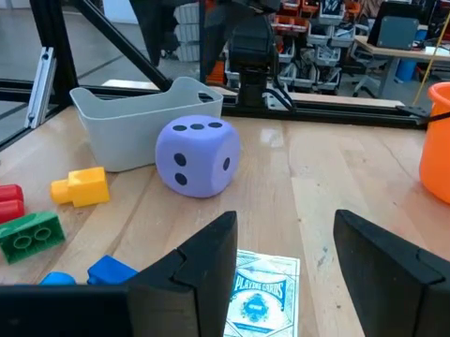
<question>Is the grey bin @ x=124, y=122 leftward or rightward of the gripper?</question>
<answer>left</answer>
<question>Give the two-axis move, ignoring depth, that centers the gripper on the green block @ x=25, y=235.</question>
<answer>left 8.6 inches and down 3.8 inches</answer>
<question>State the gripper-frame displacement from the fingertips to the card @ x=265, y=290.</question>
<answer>left 0.1 inches, down 4.9 inches and forward 4.0 inches</answer>
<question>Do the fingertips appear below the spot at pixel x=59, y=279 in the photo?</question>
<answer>no</answer>
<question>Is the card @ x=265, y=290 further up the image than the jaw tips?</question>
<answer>no</answer>
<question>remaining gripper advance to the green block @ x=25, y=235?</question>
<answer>5.4 inches</answer>
